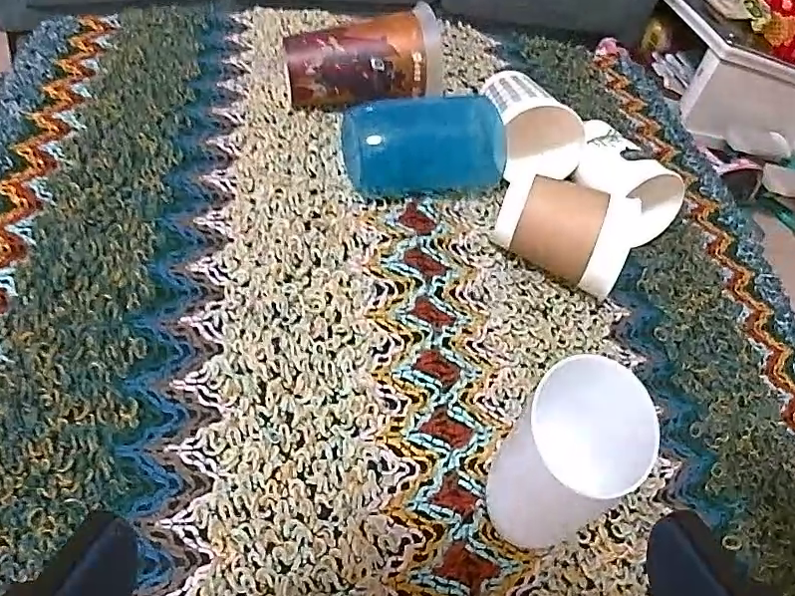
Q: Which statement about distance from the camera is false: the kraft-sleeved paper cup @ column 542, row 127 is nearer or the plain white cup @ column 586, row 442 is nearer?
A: the kraft-sleeved paper cup is nearer
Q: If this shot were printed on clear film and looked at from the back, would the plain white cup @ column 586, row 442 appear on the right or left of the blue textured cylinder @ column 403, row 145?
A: left
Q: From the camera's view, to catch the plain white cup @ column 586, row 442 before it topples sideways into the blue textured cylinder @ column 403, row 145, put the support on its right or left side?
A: left
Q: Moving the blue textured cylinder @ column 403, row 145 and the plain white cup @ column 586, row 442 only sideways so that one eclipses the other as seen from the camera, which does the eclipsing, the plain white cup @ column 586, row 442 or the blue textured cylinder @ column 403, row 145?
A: the plain white cup
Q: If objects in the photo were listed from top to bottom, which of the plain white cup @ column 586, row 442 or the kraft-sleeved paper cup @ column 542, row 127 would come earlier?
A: the kraft-sleeved paper cup
